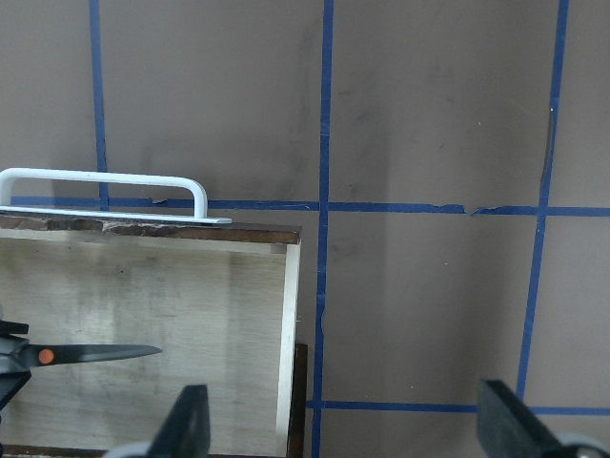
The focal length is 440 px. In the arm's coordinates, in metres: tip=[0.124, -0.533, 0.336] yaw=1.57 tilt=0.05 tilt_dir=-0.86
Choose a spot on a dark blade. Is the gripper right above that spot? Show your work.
Dark blade: pixel (34, 355)
Spot straight below the gripper: (329, 243)
Offset right in the picture ~ -0.207 m
Offset up in the picture ~ -0.044 m
Picture right, in the arm's axes = (cos(yaw), sin(yaw)) = (cos(1.57), sin(1.57)) = (0.001, 1.000)
Picture up, in the arm's axes = (-sin(yaw), cos(yaw)) = (-1.000, 0.001)
Move = offset right * picture right + offset up * picture up = -0.207 * (0.001, 1.000) + (-0.044) * (-1.000, 0.001) = (0.044, -0.207) m
New position = tip + move = (0.124, -0.533) + (0.044, -0.207) = (0.168, -0.740) m
Length of the move = sqrt(0.044**2 + (-0.207)**2) = 0.212 m
Lined up (within 0.02 m)? 0.212 >= 0.02, so no
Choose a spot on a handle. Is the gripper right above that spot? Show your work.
Handle: pixel (10, 176)
Spot straight below the gripper: (329, 243)
Offset right in the picture ~ -0.251 m
Offset up in the picture ~ 0.080 m
Picture right, in the arm's axes = (cos(yaw), sin(yaw)) = (cos(1.57), sin(1.57)) = (0.001, 1.000)
Picture up, in the arm's axes = (-sin(yaw), cos(yaw)) = (-1.000, 0.001)
Move = offset right * picture right + offset up * picture up = -0.251 * (0.001, 1.000) + 0.080 * (-1.000, 0.001) = (-0.080, -0.251) m
New position = tip + move = (0.124, -0.533) + (-0.080, -0.251) = (0.044, -0.784) m
Length of the move = sqrt((-0.080)**2 + (-0.251)**2) = 0.263 m
Lined up (within 0.02 m)? 0.263 >= 0.02, so no
